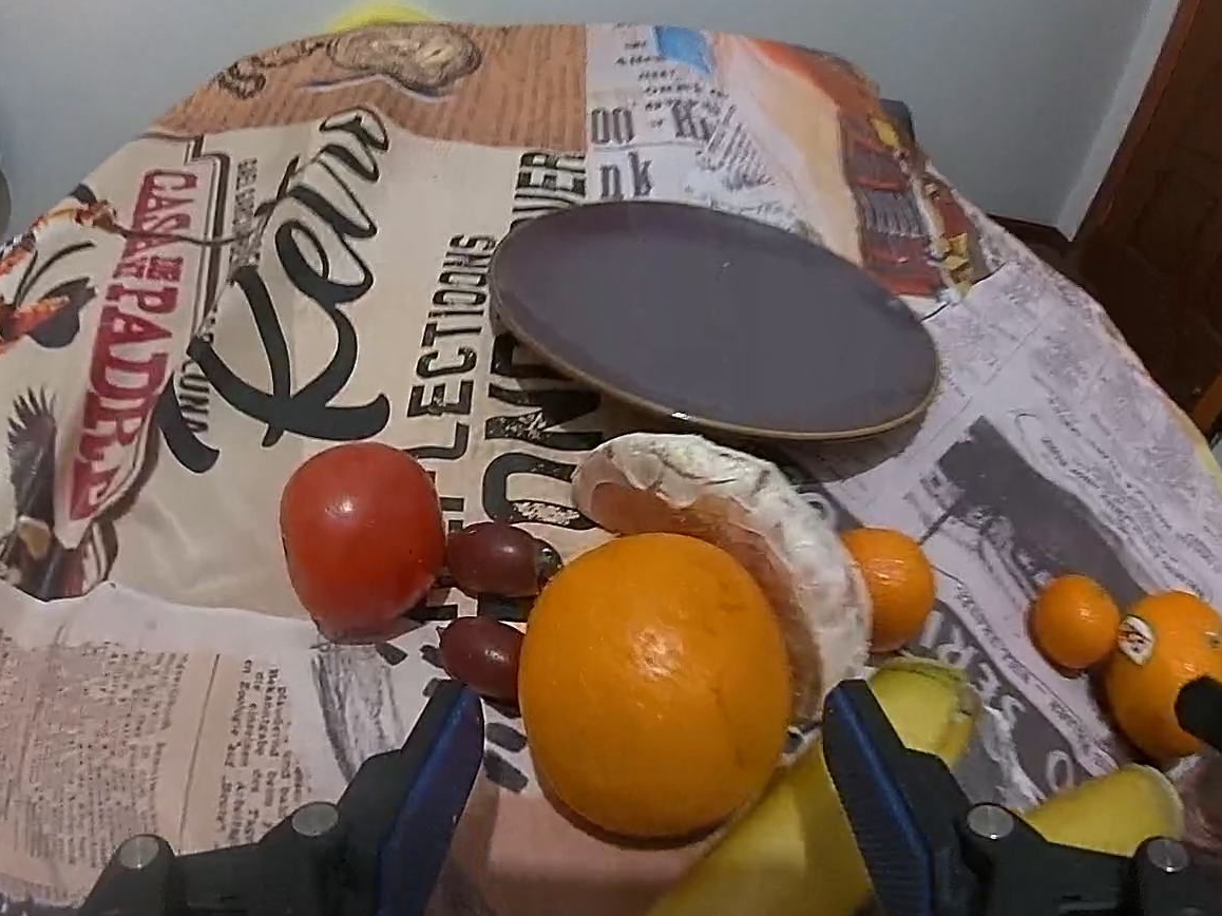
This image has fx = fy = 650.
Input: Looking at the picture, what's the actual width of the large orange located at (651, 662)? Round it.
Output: 6 centimeters
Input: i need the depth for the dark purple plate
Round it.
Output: 28 centimeters
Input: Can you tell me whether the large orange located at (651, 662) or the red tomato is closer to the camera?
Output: The large orange
